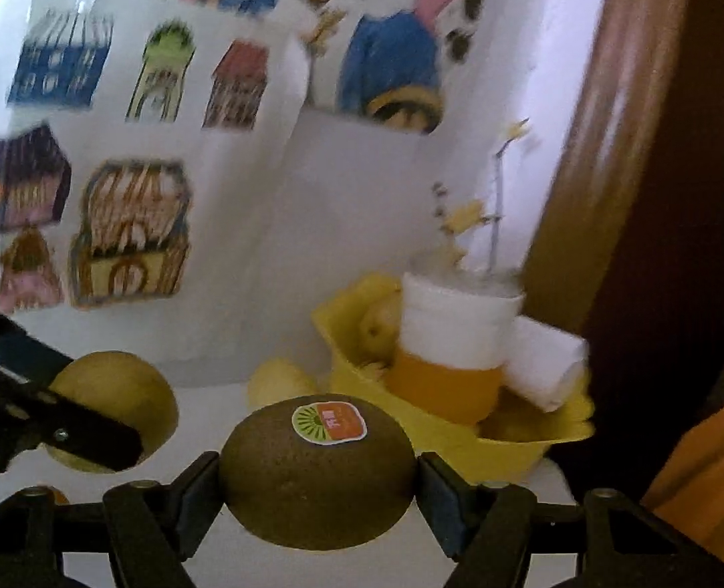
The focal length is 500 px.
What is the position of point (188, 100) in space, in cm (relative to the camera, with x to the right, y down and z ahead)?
(-10.7, -12.5, 28.8)

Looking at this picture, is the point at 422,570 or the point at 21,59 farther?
the point at 422,570

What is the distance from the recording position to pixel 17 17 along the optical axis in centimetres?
20.0

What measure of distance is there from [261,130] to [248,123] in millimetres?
11

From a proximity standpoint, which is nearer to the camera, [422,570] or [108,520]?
[108,520]

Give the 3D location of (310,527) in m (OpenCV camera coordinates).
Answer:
(-0.013, 0.059, 0.117)

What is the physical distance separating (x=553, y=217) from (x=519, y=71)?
0.466ft

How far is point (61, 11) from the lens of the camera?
0.707ft

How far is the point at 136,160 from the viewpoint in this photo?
0.29 meters

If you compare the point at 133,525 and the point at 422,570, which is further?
the point at 422,570

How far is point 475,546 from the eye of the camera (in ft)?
0.23

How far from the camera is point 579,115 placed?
380 millimetres

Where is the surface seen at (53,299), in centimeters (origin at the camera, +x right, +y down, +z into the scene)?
(-20.3, -0.1, 28.7)

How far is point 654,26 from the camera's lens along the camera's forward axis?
0.31m

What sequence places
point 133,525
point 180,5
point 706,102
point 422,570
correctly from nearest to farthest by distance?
point 133,525 → point 180,5 → point 422,570 → point 706,102

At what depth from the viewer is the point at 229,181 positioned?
328mm

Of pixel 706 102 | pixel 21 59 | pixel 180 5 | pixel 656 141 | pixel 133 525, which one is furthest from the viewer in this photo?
pixel 706 102

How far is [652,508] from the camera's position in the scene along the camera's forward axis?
20.18 inches

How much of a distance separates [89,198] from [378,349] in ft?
0.78

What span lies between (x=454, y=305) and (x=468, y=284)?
17mm

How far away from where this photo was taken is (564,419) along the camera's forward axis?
33.0 centimetres

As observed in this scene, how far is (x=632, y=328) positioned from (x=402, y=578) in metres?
0.35

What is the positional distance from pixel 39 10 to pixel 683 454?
2.362 ft
